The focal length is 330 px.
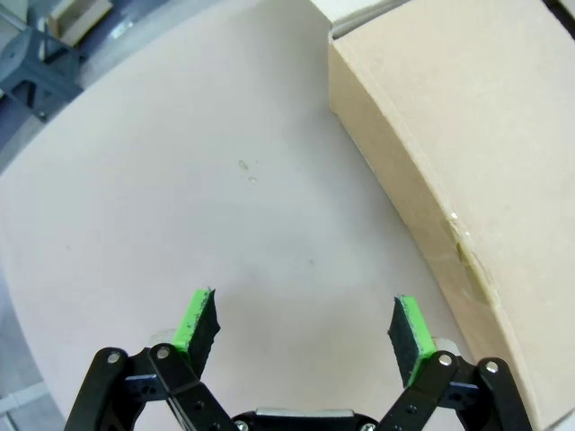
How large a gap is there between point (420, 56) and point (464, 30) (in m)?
0.04

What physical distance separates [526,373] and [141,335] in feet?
0.91

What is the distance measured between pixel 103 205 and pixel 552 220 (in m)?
0.33

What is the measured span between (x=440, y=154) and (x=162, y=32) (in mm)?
1445

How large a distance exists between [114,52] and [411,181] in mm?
1552

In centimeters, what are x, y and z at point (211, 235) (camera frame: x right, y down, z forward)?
(-5.9, 1.2, 24.7)

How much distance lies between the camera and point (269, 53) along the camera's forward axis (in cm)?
25.5

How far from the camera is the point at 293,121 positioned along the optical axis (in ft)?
0.81

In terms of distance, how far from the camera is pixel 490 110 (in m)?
0.13

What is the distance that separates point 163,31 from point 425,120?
56.42 inches

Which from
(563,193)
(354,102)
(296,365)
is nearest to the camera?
(563,193)

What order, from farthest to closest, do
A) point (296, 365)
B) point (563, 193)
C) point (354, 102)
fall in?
point (296, 365)
point (354, 102)
point (563, 193)

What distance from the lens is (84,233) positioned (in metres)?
0.26

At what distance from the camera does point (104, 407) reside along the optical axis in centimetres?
6.8

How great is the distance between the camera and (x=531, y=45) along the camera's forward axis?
12.7 cm

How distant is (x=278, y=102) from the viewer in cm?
25.0

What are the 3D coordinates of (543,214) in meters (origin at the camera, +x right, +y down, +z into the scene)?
(0.123, -0.003, 0.123)

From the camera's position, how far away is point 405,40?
13.8 centimetres

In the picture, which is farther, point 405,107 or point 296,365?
point 296,365

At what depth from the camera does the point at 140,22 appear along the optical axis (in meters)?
1.21

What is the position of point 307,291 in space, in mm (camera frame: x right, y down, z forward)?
(15, 52, 234)

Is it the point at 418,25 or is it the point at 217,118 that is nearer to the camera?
the point at 418,25

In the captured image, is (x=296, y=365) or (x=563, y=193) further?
(x=296, y=365)
